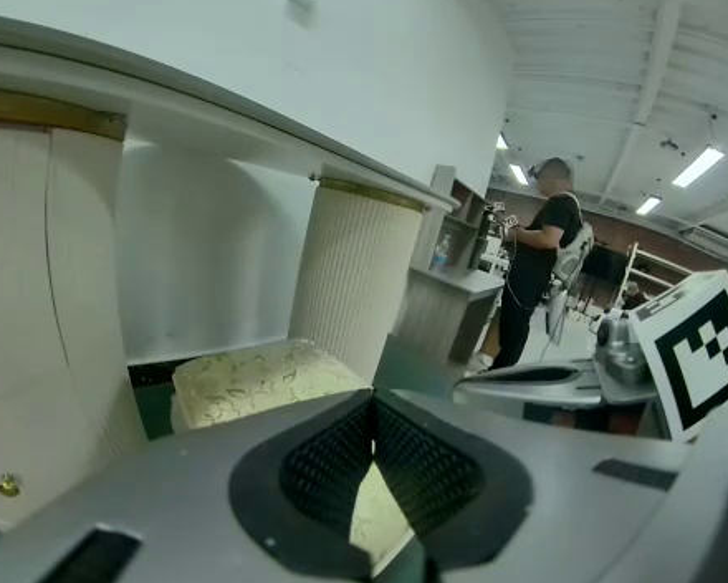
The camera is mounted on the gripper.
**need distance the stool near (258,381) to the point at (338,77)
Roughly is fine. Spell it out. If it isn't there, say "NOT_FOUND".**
Nine hundred eighty-five millimetres.

